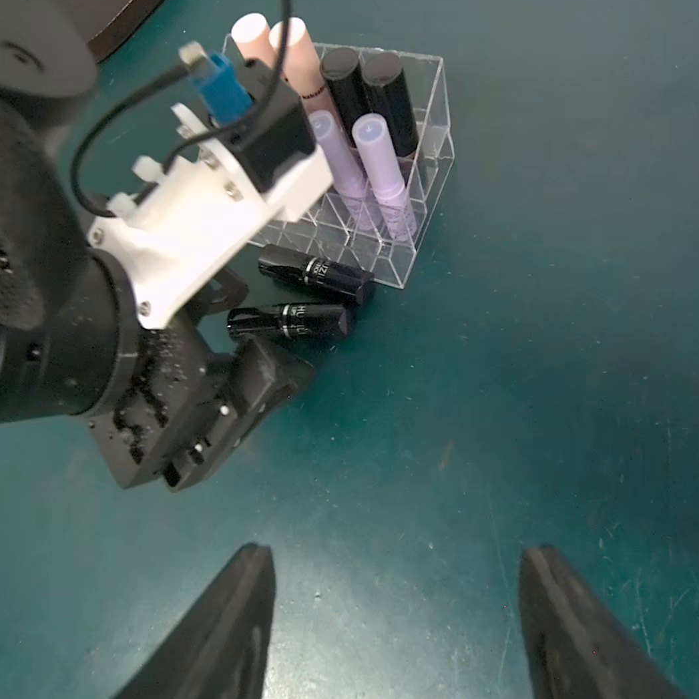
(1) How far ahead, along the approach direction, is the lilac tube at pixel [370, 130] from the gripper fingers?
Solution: About 169 mm.
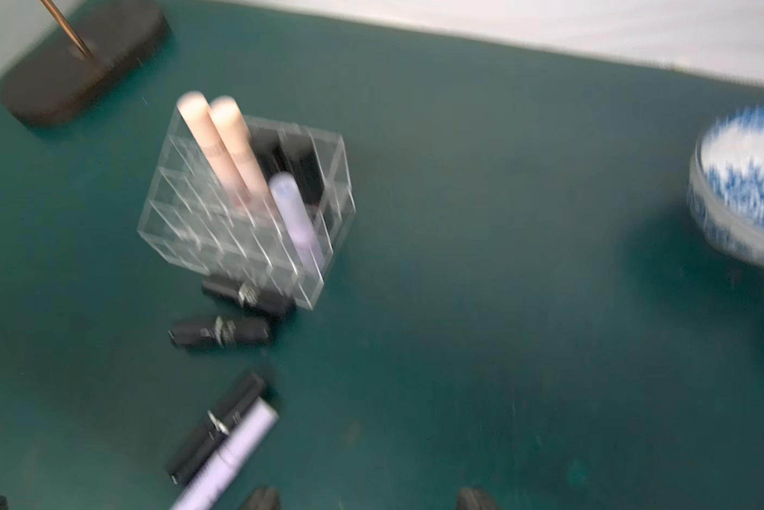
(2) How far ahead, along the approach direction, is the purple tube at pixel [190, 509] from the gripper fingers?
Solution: About 91 mm.
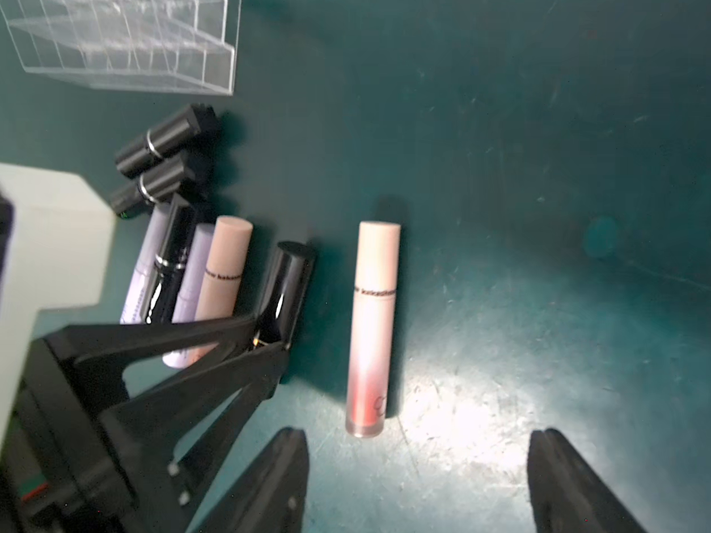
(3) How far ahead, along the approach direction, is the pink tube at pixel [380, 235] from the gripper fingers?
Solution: About 93 mm.
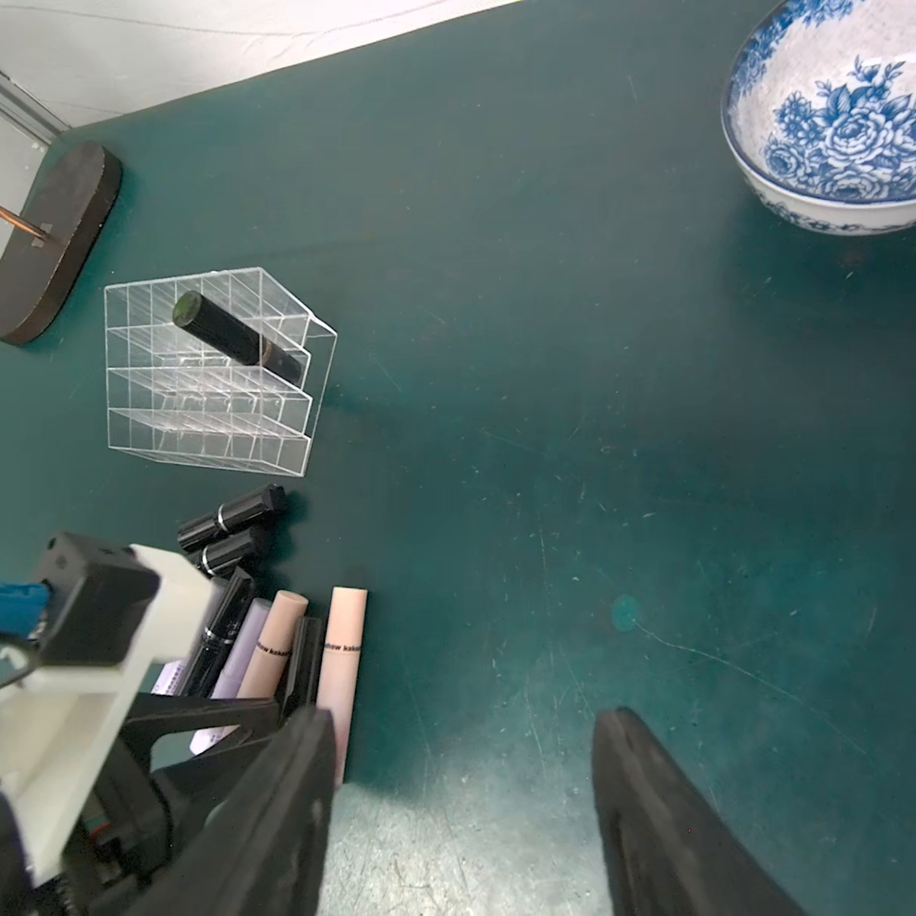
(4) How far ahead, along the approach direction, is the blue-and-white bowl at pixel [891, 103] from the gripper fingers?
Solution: About 212 mm.
